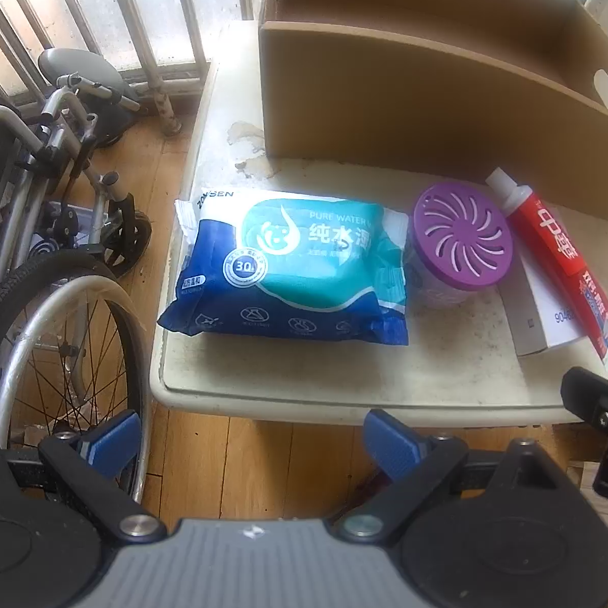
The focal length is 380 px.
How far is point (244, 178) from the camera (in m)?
0.27
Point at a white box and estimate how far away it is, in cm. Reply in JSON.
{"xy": [542, 319], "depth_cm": 19.1}
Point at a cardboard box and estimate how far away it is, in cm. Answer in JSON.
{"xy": [462, 78], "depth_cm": 16.0}
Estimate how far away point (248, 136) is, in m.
0.28
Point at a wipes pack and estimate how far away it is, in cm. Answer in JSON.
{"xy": [275, 264], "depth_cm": 18.2}
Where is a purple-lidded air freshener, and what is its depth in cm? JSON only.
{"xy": [459, 239], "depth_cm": 19.3}
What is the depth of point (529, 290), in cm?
20.0
